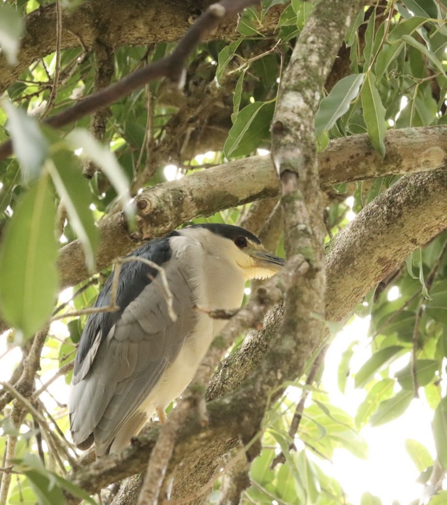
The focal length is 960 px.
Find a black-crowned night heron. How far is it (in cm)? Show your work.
Location: (151, 335)
Endpoints: (74, 440), (236, 226)
Size in pixels = sqrt((236 - 74)**2 + (440 - 226)**2) = 268 px
Real size ~ 41.4 cm
Depth = focal length * real size / size in pixels = 960 * 41.4 / 268 = 148.3 cm
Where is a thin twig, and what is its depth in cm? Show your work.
Location: (301, 404)
Endpoints: (272, 469), (324, 346)
Size in pixels = sqrt((324 - 272)**2 + (469 - 346)**2) = 134 px
Real size ~ 20.1 cm
Depth = focal length * real size / size in pixels = 960 * 20.1 / 134 = 144.0 cm
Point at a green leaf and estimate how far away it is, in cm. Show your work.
Location: (76, 202)
Endpoints: (59, 151), (93, 271)
Size in pixels = sqrt((93 - 59)**2 + (271 - 151)**2) = 125 px
Real size ~ 10.7 cm
Depth = focal length * real size / size in pixels = 960 * 10.7 / 125 = 82.2 cm
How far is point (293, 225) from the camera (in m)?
0.927
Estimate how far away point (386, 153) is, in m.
1.227
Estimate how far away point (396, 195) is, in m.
1.287
